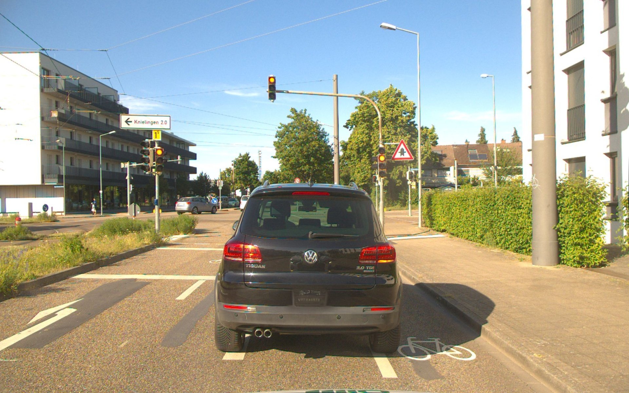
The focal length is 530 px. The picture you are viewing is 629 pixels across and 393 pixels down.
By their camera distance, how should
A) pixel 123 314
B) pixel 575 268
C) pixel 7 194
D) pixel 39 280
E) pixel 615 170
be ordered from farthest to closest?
pixel 7 194 → pixel 615 170 → pixel 575 268 → pixel 39 280 → pixel 123 314

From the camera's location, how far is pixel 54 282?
9.30 m

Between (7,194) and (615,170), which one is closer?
(615,170)

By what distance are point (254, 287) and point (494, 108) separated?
29688 millimetres

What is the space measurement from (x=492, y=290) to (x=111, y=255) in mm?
8354

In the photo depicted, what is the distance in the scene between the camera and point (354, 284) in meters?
4.65

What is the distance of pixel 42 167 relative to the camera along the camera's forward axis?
55498 millimetres

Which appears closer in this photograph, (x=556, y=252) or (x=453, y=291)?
(x=453, y=291)

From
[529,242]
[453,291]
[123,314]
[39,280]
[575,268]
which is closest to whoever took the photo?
[123,314]

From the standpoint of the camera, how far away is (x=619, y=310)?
6512 mm

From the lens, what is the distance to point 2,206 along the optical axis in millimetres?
57347

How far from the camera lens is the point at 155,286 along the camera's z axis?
356 inches

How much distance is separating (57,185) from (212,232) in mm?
40600

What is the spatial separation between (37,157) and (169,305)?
5550 cm

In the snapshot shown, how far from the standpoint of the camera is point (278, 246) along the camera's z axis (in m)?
4.70

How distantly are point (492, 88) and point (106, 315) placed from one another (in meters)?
28.8

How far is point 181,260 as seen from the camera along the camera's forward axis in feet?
42.0

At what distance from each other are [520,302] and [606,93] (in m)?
10.8

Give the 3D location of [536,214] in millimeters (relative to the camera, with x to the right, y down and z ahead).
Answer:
(4464, 413, 10897)

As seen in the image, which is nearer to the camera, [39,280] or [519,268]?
[39,280]

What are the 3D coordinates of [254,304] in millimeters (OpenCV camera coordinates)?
(-575, 923, 4628)

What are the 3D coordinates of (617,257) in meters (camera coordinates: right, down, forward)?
(6.24, 1.28, 11.07)

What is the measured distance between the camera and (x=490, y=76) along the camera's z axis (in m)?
32.1
